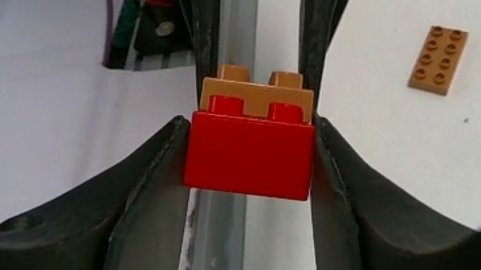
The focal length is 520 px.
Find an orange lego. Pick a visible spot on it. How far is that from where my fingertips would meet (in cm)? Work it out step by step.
Where the fingertips would meet: at (251, 129), depth ≈ 14.9 cm
Orange lego: at (441, 50), depth ≈ 43.7 cm
Forward = object depth - fingertip depth = 43.7 - 14.9 = 28.8 cm
Right of the fingertips ≈ 14.8 cm
Down from the fingertips ≈ -3.4 cm
Total distance = √(forward² + right² + down²) = √(28.8² + 14.8² + (-3.4)²) = 32.6 cm
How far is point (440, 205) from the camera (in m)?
0.36
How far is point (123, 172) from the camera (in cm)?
10.0
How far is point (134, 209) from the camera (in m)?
0.08
